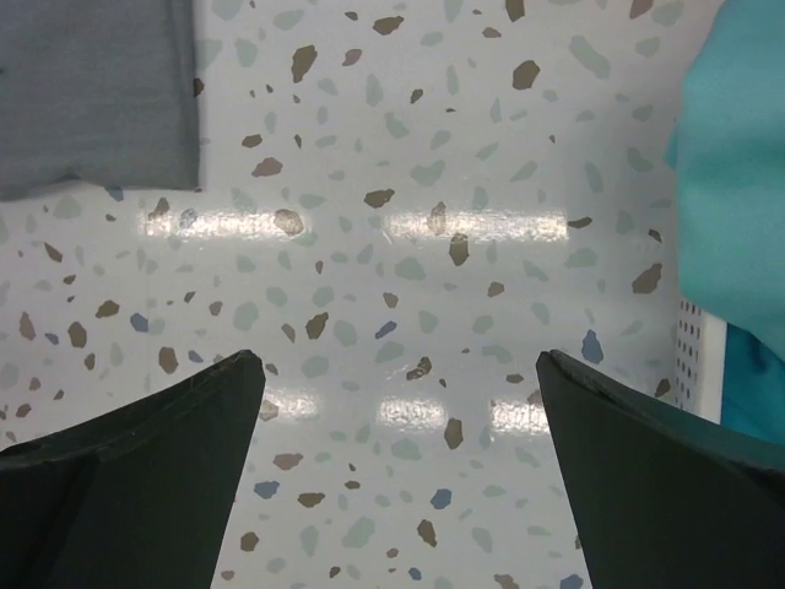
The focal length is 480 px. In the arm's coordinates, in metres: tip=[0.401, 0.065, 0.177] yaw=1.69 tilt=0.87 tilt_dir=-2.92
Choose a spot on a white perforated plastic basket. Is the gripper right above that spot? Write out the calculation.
White perforated plastic basket: pixel (696, 395)
Spot straight below the gripper: (432, 325)
Error right in the picture ≈ 0.129 m
Error up in the picture ≈ -0.027 m
Picture right, in the arm's axes = (cos(yaw), sin(yaw)) = (cos(1.69), sin(1.69)) = (-0.119, 0.993)
Picture up, in the arm's axes = (-sin(yaw), cos(yaw)) = (-0.993, -0.119)
Move = error right × picture right + error up × picture up = 0.129 × (-0.119, 0.993) + (-0.027) × (-0.993, -0.119) = (0.011, 0.131) m
Goal = tip + move = (0.401, 0.065) + (0.011, 0.131) = (0.412, 0.196) m
Length of the move = √(0.011² + 0.131²) = 0.131 m
Lined up (within 0.02 m)? 0.131 ≥ 0.02, so no
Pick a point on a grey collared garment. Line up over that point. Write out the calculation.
Grey collared garment: pixel (99, 103)
Spot straight below the gripper: (432, 325)
Error right in the picture ≈ -0.211 m
Error up in the picture ≈ 0.143 m
Picture right, in the arm's axes = (cos(yaw), sin(yaw)) = (cos(1.69), sin(1.69)) = (-0.119, 0.993)
Picture up, in the arm's axes = (-sin(yaw), cos(yaw)) = (-0.993, -0.119)
Move = error right × picture right + error up × picture up = -0.211 × (-0.119, 0.993) + 0.143 × (-0.993, -0.119) = (-0.117, -0.227) m
Goal = tip + move = (0.401, 0.065) + (-0.117, -0.227) = (0.284, -0.162) m
Length of the move = √((-0.117)² + (-0.227)²) = 0.255 m
Already lined up (within 0.02 m)? 0.255 ≥ 0.02, so no
